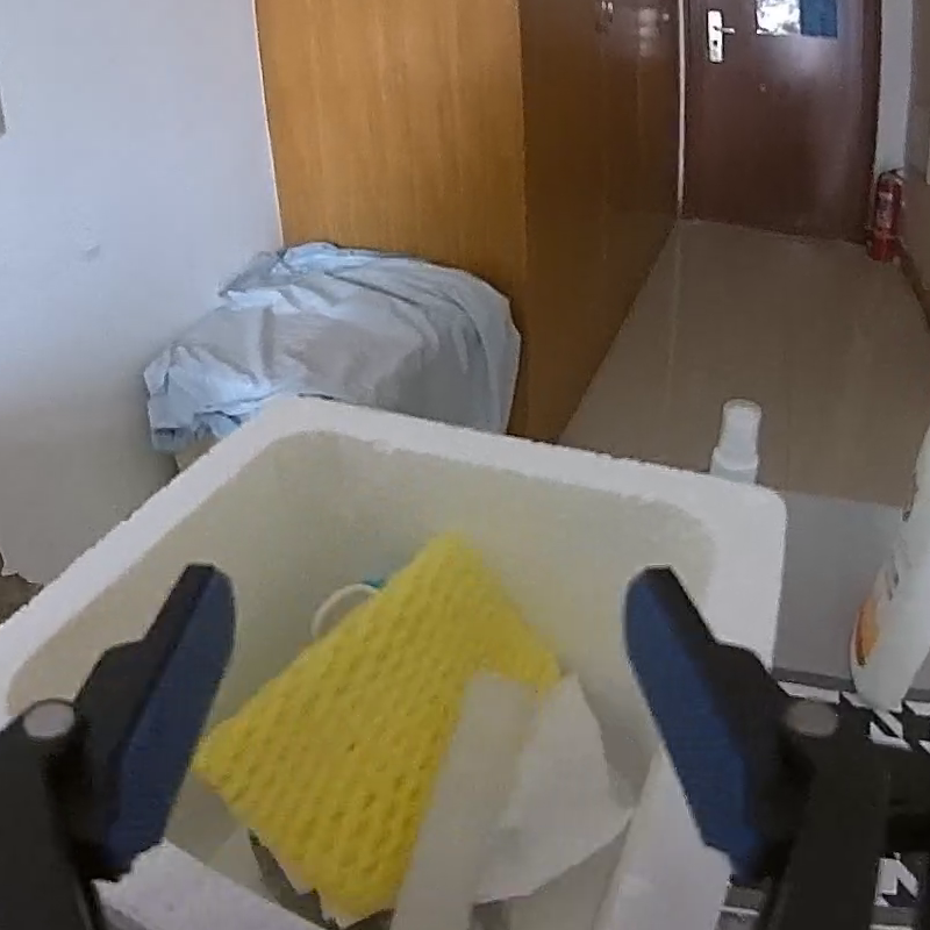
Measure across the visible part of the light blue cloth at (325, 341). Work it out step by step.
Actual size ≈ 67.4 cm
Endpoints: (162, 352), (516, 330)
Size in pixels = √((516 - 162)² + (352 - 330)²) = 355 px
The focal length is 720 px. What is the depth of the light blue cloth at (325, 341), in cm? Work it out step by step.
Depth = focal length · actual size / size in pixels = 720 · 67.4 / 355 = 136.7 cm
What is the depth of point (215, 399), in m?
1.176
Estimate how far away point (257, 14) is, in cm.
134.8
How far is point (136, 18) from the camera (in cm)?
108.1
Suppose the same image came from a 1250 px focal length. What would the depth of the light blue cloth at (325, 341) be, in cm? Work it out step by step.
Depth = focal length · actual size / size in pixels = 1250 · 67.4 / 355 = 237.3 cm
